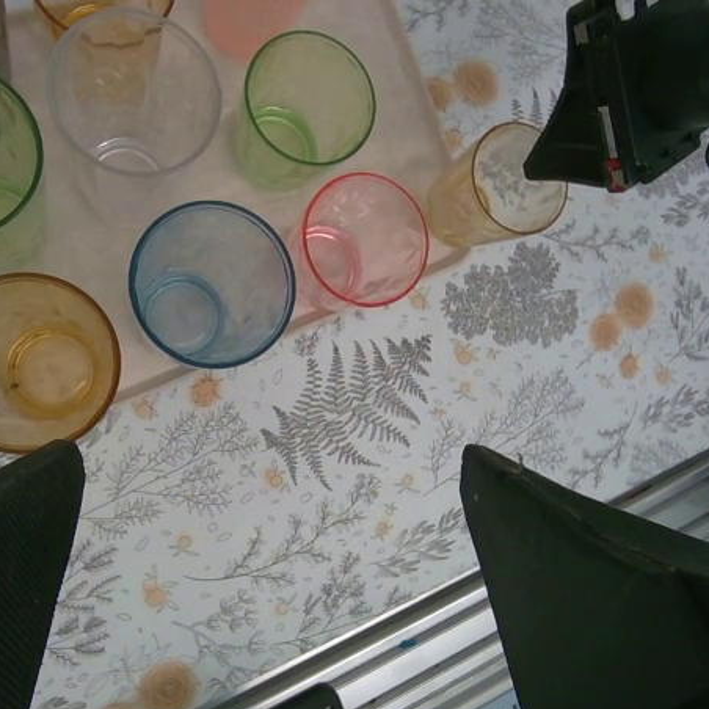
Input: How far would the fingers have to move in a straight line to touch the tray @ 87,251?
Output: 31.7 cm
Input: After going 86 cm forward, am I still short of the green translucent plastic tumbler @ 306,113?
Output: no
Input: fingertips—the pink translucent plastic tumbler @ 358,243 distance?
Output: 33.7 cm
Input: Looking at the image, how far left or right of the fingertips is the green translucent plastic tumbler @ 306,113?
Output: 2.6 cm right
